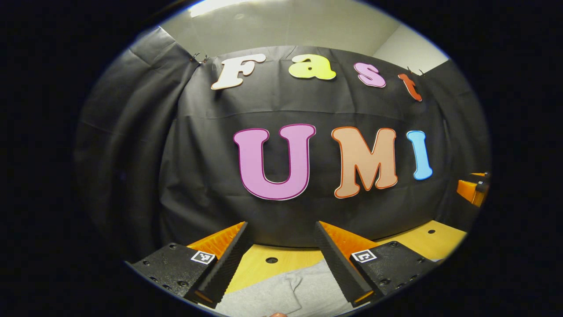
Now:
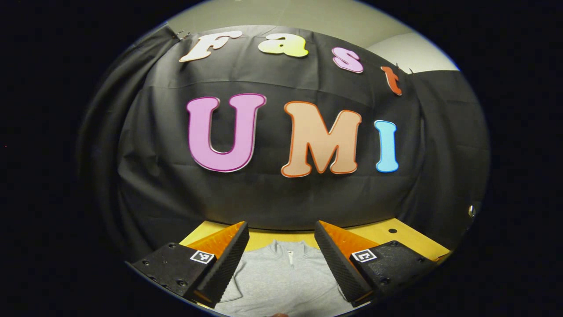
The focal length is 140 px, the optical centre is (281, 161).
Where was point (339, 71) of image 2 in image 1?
[367, 89]
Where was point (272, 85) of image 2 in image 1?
[314, 112]
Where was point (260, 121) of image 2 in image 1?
[312, 150]
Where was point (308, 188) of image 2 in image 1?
[357, 205]
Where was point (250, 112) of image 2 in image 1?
[302, 143]
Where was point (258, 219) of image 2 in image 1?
[313, 240]
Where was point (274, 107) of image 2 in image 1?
[321, 134]
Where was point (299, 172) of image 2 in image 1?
[350, 193]
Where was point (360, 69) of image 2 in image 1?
[383, 83]
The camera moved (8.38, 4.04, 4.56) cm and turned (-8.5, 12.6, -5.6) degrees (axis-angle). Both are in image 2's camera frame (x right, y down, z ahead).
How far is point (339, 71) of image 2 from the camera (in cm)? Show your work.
In image 1: (367, 89)
Lens distortion: too large to triangulate
Estimated depth ~ 54.0 cm
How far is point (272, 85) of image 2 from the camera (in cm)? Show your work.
In image 1: (314, 112)
Lens distortion: too large to triangulate
Estimated depth ~ 49.7 cm
